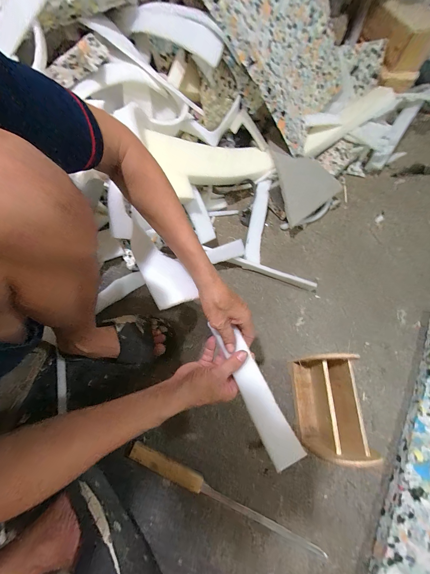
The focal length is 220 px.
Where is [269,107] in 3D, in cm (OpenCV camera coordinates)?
(15.2, -49.9, 62.6)

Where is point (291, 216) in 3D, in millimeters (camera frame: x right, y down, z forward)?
(228, -211, 670)

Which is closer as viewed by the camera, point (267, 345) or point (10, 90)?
point (10, 90)

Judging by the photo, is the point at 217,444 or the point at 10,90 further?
the point at 217,444

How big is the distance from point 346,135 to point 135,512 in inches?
46.40

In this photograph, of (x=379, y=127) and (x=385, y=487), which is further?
(x=379, y=127)

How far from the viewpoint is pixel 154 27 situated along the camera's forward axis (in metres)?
0.564

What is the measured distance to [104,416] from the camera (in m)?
0.288

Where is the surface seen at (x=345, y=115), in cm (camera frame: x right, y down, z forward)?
(44.0, -58.0, 75.9)

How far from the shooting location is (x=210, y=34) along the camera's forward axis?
543 mm

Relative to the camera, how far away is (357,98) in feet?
2.756

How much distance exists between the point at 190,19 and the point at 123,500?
1083mm

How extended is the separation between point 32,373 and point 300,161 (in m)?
0.937

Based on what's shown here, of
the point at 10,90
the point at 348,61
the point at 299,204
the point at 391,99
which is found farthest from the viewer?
the point at 348,61

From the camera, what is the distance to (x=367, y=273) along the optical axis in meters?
0.640

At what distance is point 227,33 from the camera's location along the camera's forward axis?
526mm

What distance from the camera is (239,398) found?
1.725ft

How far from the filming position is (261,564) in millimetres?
420

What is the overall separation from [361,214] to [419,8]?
0.778 meters

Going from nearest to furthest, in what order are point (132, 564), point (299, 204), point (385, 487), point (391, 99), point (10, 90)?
1. point (10, 90)
2. point (132, 564)
3. point (385, 487)
4. point (299, 204)
5. point (391, 99)

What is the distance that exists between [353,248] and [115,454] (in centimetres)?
80.8

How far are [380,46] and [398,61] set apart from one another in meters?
0.087

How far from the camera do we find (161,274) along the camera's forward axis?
0.391m
